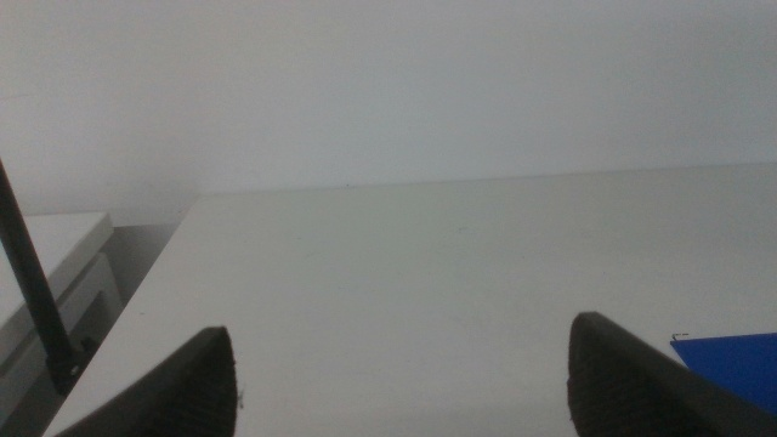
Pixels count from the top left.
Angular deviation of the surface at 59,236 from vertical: 88 degrees
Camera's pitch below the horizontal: 26 degrees
